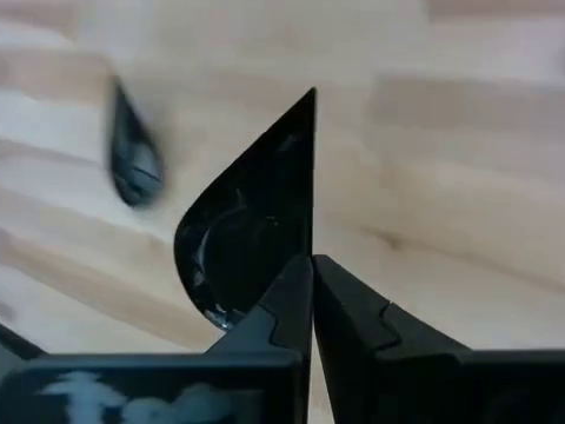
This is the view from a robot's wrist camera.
Query: What's the depth to the teardrop plate located at 250,224?
a. 12.6 cm
b. 25.6 cm
Result: a
Query: What's the depth to the spot at 334,172?
a. 22.6 cm
b. 43.0 cm
c. 156.0 cm
d. 81.9 cm
Result: a
Query: Estimate the camera's range to the spot at 37,32.
a. 65.3 cm
b. 34.7 cm
c. 122.7 cm
Result: b
